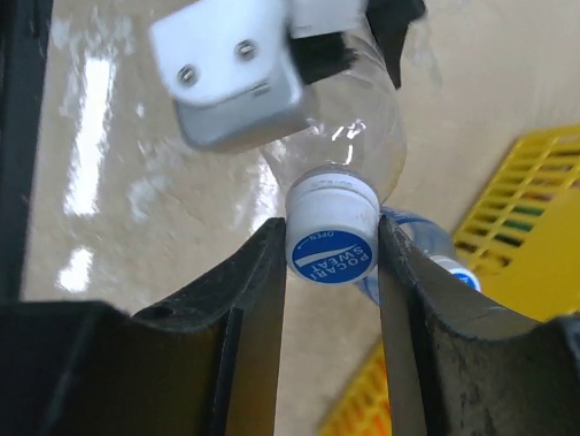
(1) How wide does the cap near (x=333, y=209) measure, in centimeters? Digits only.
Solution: 2.7
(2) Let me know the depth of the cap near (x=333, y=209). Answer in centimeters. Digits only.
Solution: 13.4
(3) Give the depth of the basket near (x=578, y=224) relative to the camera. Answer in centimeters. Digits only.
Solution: 31.8
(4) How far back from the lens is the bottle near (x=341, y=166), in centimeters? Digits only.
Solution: 15.2
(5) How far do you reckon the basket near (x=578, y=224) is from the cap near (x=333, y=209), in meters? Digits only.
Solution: 0.253
